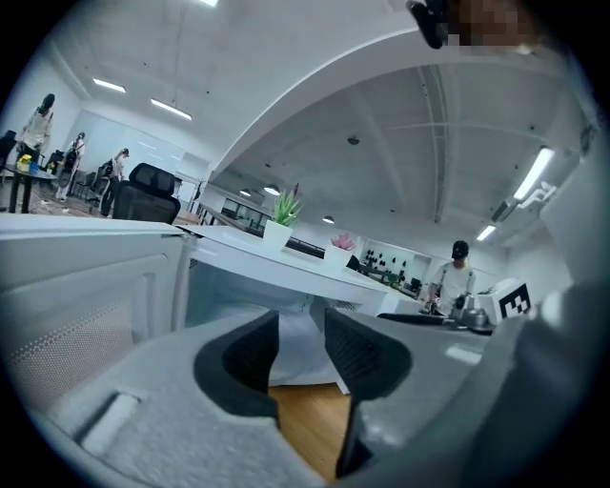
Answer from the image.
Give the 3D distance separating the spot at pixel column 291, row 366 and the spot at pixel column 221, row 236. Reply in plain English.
It comes to 10.9 in.
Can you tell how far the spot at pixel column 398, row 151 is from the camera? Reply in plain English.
Its depth is about 88.7 in.
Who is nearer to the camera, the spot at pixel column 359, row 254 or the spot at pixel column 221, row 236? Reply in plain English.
The spot at pixel column 221, row 236 is in front.
